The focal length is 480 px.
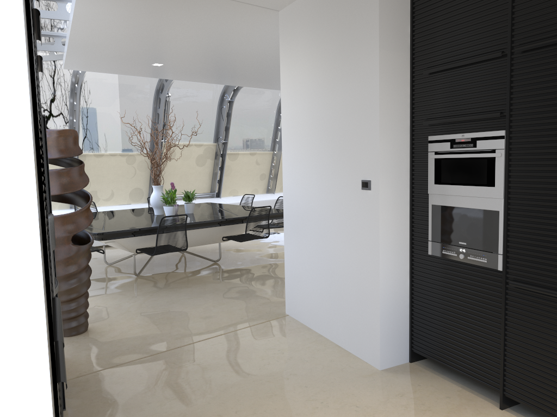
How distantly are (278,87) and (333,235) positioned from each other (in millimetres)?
5870

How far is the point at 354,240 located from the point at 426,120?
3.30 feet

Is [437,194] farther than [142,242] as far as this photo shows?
No

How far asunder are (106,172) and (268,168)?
3890 millimetres

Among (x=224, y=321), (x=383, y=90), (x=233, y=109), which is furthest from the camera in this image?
(x=233, y=109)

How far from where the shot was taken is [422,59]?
10.7 ft

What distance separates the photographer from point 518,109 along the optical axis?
2.66 m

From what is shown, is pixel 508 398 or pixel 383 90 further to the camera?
pixel 383 90

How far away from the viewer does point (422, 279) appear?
11.2ft

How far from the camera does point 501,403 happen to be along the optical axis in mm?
2868

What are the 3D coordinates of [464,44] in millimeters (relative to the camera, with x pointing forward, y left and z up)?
(2956, -1138, 1008)

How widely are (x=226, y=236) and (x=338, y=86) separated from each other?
3.59 metres

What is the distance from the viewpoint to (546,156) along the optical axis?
2519 millimetres

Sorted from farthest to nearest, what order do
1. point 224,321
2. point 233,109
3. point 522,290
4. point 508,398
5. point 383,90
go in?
point 233,109, point 224,321, point 383,90, point 508,398, point 522,290

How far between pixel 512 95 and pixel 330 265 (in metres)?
1.90

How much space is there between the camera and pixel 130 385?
3303mm

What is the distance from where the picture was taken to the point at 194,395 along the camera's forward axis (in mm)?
3143

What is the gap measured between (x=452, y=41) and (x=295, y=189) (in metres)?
1.90

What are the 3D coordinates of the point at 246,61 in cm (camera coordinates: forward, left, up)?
(672, 44, 205)

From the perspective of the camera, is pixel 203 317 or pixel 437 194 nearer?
pixel 437 194

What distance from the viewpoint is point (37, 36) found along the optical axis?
219cm

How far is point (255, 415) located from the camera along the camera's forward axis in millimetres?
2882

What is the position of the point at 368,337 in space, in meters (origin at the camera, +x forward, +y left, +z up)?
(3.55, -0.66, -0.95)
